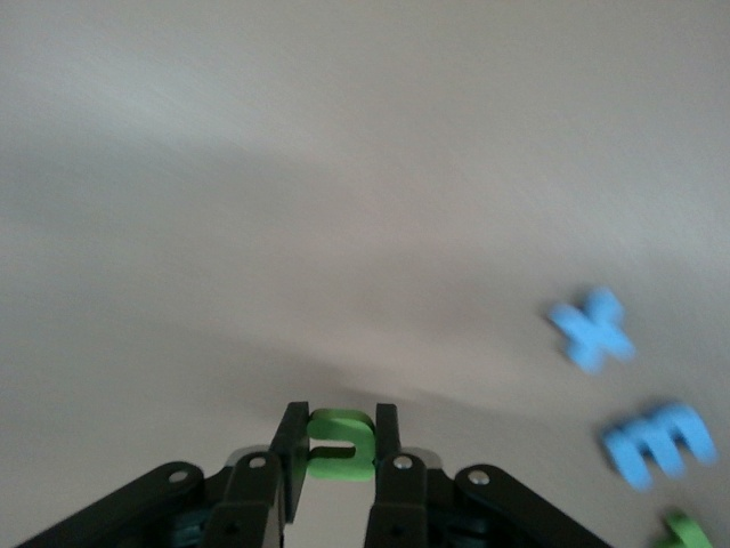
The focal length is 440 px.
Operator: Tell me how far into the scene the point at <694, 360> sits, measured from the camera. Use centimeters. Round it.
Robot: around 18 cm
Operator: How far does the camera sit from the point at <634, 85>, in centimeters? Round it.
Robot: around 16 cm
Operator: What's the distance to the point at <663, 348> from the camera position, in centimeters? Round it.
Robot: around 18 cm
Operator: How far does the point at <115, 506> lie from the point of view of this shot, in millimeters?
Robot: around 98 mm
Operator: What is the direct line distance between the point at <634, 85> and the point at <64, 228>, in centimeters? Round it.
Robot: around 23 cm
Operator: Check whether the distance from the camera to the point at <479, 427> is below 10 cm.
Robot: no
